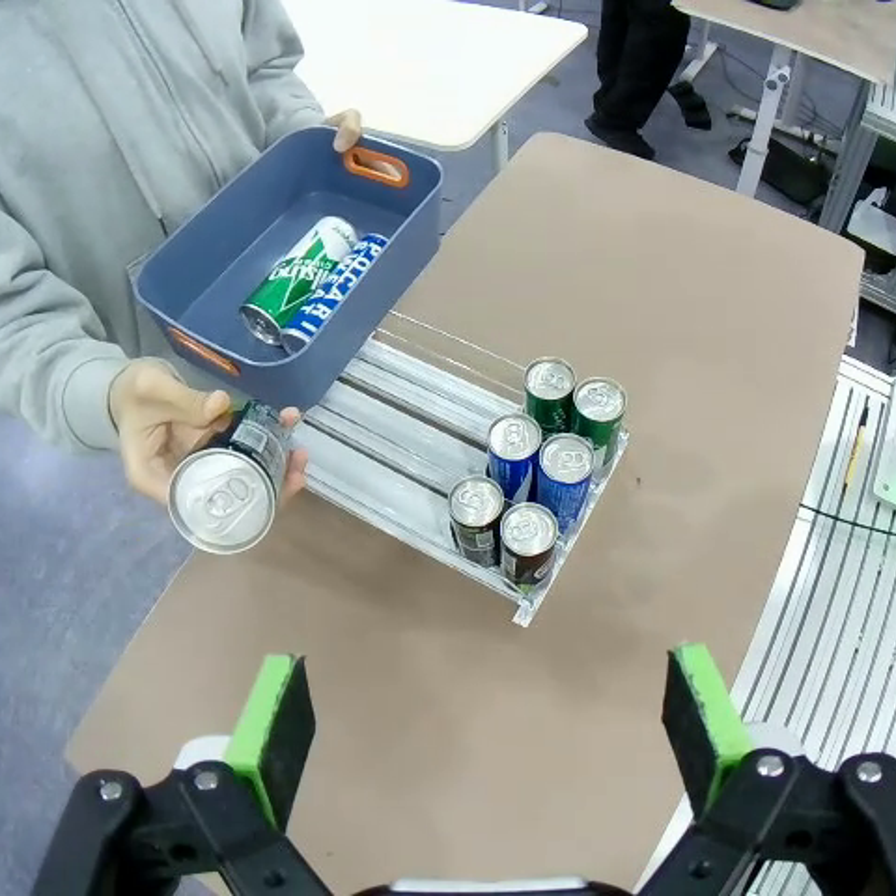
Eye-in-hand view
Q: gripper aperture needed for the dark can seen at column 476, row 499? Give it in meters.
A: Around 0.044m across.
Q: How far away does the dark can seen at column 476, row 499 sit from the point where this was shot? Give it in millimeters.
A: 612mm.
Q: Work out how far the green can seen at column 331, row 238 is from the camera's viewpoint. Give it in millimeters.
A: I'd say 585mm.
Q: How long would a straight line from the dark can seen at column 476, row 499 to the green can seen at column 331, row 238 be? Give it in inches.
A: They're about 10.8in apart.
